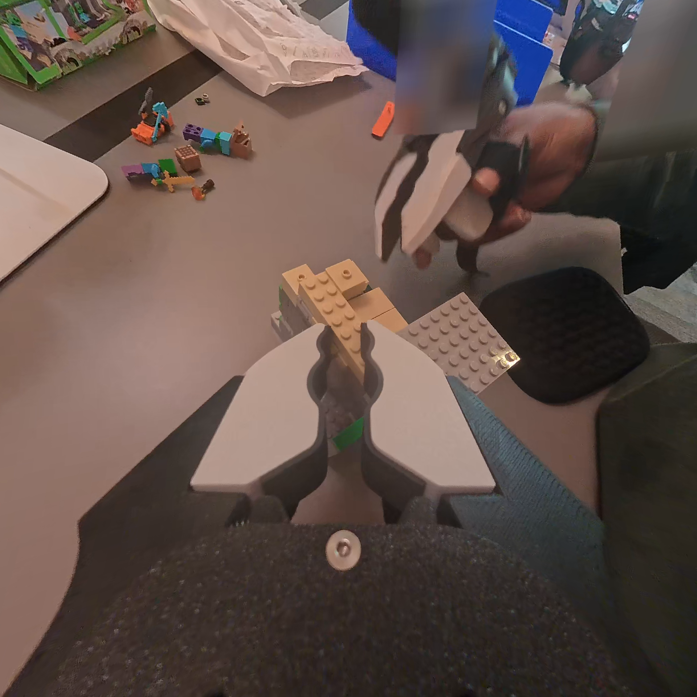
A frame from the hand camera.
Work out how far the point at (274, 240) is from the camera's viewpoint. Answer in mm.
approximately 279 mm
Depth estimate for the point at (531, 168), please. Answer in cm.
approximately 19.9 cm
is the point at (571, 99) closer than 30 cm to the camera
no
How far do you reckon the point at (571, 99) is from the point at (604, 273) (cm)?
approximately 47.5 cm
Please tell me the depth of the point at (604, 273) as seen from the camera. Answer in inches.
approximately 14.4 in
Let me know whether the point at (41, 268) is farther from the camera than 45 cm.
no
